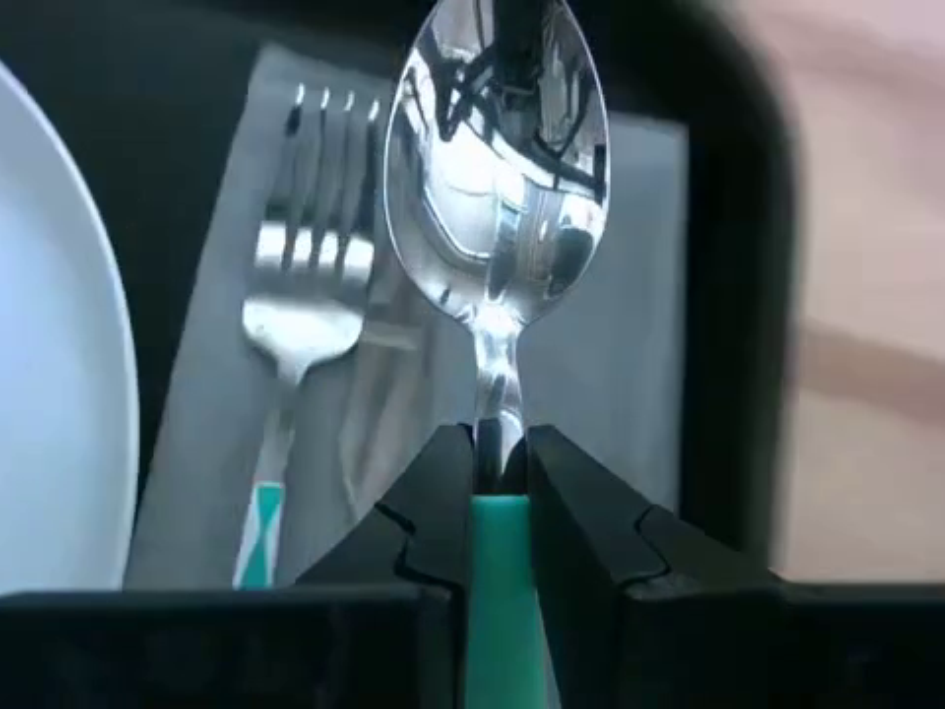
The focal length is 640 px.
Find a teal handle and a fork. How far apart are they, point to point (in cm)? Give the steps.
Teal handle: pixel (504, 591), depth: about 9.7 cm
Fork: pixel (296, 296), depth: about 16.8 cm
Offset across the image: about 7.1 cm
Depth offset = 16.8 - 9.7 = 7.1 cm
Distance = sqrt(offset across the image^2 + depth offset^2) = sqrt(7.1^2 + 7.1^2) = 10.0 cm
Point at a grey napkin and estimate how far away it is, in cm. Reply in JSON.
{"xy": [630, 257], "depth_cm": 18.1}
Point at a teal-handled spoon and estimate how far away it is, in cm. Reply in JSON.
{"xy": [499, 178], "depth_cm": 11.8}
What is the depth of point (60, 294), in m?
0.153
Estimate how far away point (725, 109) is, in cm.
19.8
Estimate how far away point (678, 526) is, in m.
0.071
